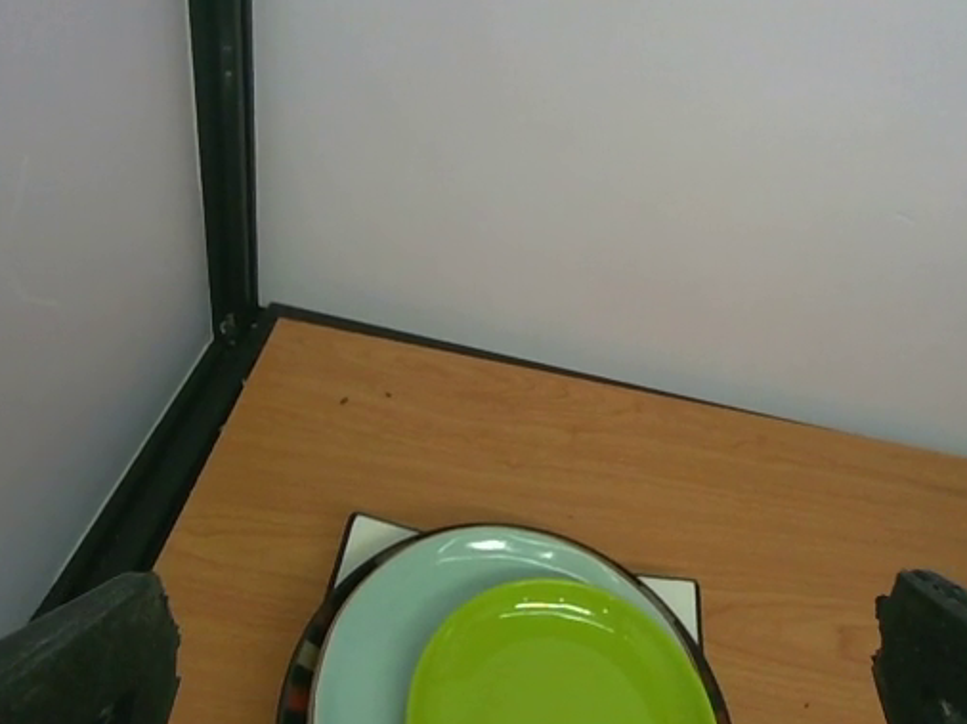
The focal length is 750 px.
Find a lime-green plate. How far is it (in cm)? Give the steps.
Pixel: (549, 688)
Edges: (411, 690), (704, 690)
Apparent size = 704 - 411 = 293 px
Actual size ~ 14.8 cm
Depth = focal length * actual size / apparent size = 750 * 14.8 / 293 = 37.9 cm
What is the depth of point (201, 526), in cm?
44.0
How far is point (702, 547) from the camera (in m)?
0.507
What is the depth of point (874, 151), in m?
0.493
